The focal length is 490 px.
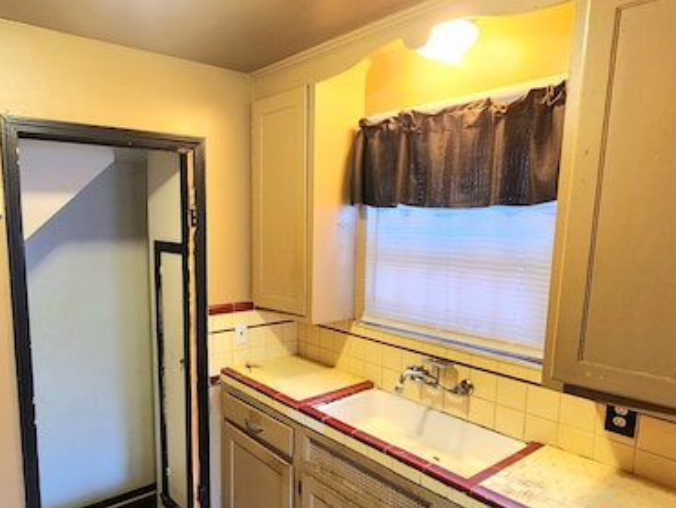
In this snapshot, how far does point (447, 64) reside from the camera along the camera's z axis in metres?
2.08

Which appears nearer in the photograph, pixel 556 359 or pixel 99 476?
pixel 556 359

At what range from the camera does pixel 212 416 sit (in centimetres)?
233

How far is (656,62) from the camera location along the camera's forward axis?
1308 mm

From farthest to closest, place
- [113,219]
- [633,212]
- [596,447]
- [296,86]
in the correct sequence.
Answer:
[113,219], [296,86], [596,447], [633,212]

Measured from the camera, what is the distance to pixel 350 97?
2249 mm

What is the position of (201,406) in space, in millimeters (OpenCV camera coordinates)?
(-686, 762, 2304)

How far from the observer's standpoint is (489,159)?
1.92m

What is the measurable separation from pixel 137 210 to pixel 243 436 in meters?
1.45

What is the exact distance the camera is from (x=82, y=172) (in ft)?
7.23

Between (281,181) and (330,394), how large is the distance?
975mm

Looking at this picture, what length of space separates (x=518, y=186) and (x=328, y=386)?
1094mm

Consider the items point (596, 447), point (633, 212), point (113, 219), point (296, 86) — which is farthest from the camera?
point (113, 219)

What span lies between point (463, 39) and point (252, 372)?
5.32 feet

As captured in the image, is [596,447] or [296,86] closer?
[596,447]

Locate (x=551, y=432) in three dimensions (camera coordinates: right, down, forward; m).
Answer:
(0.70, 0.61, 1.78)

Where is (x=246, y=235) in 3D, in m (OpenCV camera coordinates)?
(-0.47, -0.08, 2.43)

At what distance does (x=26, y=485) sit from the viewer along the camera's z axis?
5.59 ft

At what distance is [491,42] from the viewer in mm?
1959

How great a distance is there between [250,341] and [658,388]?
5.53ft

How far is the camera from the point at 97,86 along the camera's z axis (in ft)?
6.17

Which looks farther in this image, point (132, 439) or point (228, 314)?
point (132, 439)

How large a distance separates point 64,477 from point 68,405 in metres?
0.44
